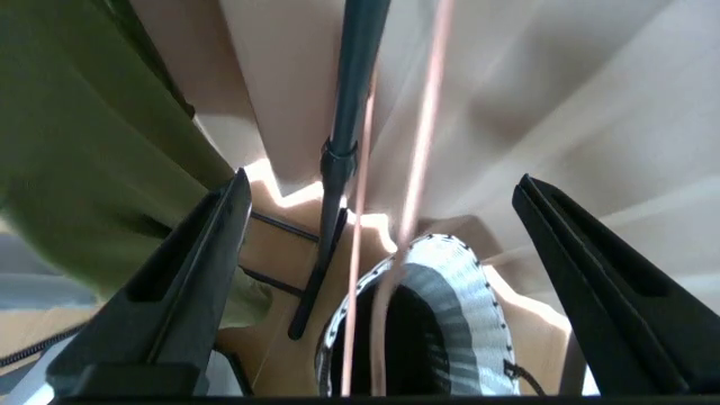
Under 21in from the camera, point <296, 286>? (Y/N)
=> N
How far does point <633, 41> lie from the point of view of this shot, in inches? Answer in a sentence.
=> In camera coordinates, point <633, 41> has a depth of 11.6in.
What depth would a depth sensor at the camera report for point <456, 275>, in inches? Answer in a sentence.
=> Point <456, 275> sits 30.7in from the camera.
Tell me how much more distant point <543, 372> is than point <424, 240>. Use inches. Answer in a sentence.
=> Along the optical axis, point <543, 372> is offset behind point <424, 240> by 14.6in.
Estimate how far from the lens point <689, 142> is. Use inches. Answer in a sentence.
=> The distance from the camera to point <689, 142> is 14.7in.
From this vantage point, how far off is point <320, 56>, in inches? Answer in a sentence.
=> The picture puts point <320, 56> at a depth of 20.7in.
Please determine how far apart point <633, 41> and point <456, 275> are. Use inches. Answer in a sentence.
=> The straight-line distance between point <633, 41> and point <456, 275> is 22.1in.
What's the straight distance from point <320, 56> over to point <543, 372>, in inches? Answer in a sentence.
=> The real-world distance between point <320, 56> and point <543, 372> is approximately 42.9in.
